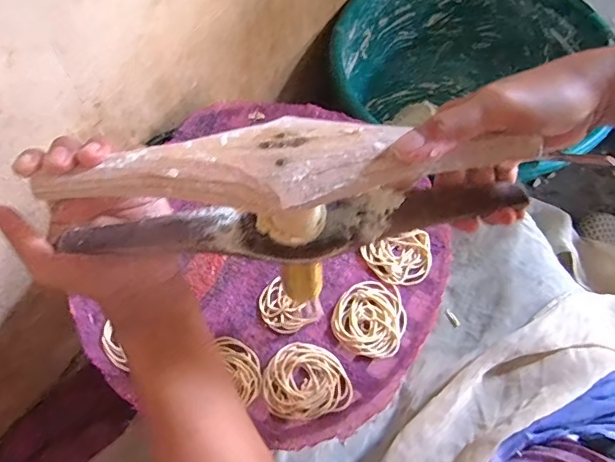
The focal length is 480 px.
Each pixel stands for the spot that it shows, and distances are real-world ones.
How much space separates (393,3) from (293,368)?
0.719 m

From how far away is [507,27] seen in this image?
2.921ft

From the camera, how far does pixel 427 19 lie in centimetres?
92.8

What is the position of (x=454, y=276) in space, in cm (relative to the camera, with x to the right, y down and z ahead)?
(18.3, 5.7, 59.5)

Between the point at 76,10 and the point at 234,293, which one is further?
the point at 234,293

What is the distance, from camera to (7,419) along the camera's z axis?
1.829ft

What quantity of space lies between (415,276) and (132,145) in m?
0.330

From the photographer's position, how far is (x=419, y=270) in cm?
47.3

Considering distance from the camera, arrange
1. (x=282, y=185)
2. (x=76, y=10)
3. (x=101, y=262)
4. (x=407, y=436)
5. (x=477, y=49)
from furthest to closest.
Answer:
(x=477, y=49) > (x=407, y=436) > (x=76, y=10) > (x=101, y=262) > (x=282, y=185)

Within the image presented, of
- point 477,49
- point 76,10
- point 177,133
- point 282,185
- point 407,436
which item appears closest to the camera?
point 282,185

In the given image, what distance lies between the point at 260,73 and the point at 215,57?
117 mm

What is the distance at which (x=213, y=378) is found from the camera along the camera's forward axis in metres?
0.326

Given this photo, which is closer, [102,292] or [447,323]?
[102,292]

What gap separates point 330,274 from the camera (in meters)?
0.474

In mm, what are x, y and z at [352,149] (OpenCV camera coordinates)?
(26, -47, 273)

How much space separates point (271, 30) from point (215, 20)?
12.4 centimetres

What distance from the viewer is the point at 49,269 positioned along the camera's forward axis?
0.324 meters

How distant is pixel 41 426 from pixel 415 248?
0.570 meters

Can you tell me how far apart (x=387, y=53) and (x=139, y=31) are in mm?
572

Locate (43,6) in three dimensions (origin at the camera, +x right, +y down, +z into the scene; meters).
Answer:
(-0.205, -0.174, 0.371)

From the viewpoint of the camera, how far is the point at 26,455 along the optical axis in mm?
630

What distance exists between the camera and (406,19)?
0.906 meters

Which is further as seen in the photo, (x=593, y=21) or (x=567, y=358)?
(x=593, y=21)
